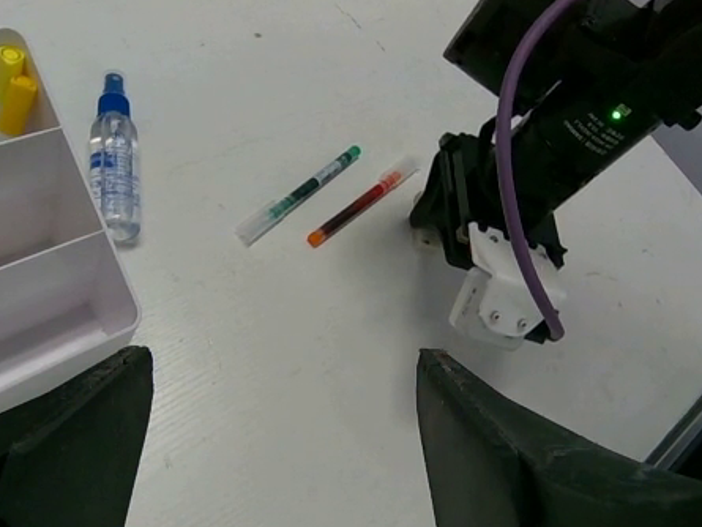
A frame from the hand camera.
distance between the surface at (226,299) and the surface at (645,207): 471 mm
Euclidean the surface at (461,294)–the surface at (292,119): 225 mm
distant one of the surface at (461,294), the surface at (11,377): The surface at (461,294)
the surface at (420,76) camera distance: 617 mm
farther of the surface at (645,207) and the surface at (314,306): The surface at (645,207)
which farther the surface at (292,119) vs the surface at (226,299): The surface at (292,119)
